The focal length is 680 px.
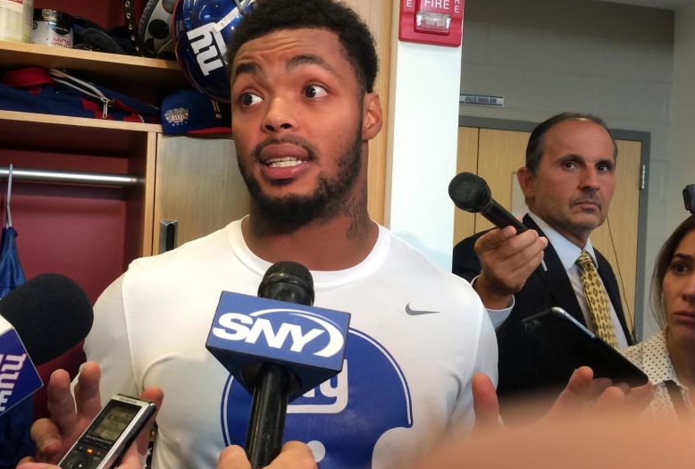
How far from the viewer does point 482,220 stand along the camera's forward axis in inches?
141

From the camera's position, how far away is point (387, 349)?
3.54 ft

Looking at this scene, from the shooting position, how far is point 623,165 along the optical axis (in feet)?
12.6

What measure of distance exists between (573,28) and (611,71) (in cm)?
32

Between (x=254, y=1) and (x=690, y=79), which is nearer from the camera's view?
(x=254, y=1)

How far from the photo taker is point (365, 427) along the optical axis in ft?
3.39

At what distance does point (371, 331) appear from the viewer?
109cm

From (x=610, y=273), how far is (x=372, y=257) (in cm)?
117

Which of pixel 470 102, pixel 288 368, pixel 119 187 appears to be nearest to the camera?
pixel 288 368

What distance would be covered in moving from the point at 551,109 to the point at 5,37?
2786mm

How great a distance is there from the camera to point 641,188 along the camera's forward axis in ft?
12.7

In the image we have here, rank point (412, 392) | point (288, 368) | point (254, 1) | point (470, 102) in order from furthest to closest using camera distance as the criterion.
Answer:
point (470, 102) → point (254, 1) → point (412, 392) → point (288, 368)

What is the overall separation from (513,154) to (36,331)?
323 centimetres

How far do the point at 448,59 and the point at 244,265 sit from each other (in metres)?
0.66

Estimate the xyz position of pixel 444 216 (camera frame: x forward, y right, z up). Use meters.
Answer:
(1.46, 0.21, 0.04)

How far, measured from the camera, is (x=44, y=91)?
1.86 meters

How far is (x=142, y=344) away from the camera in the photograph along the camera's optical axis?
1.09 m

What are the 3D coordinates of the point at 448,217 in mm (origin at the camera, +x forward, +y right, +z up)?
(1462, 215, 36)

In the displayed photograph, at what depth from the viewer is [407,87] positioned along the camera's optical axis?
1.43m

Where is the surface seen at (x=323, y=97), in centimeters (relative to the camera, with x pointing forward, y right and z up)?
(116, -4, 23)

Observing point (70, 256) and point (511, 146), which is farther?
point (511, 146)

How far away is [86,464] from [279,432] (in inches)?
8.8
